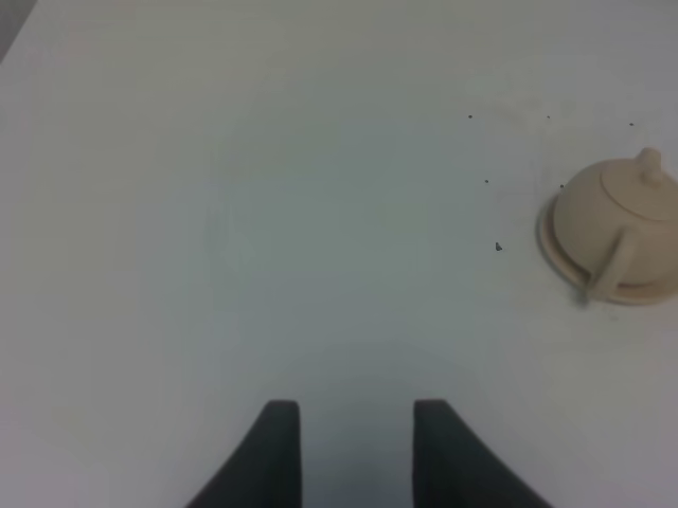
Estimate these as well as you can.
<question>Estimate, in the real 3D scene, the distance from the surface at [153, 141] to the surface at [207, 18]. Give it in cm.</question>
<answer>It's about 14.9 cm.</answer>
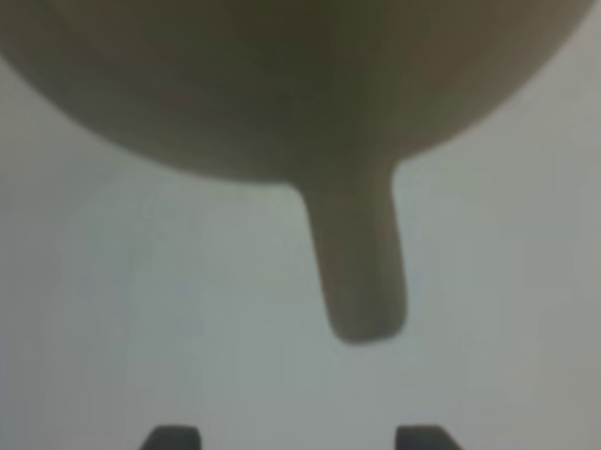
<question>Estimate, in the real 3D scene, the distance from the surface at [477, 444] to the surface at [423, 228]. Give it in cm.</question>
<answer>It's about 7.4 cm.</answer>
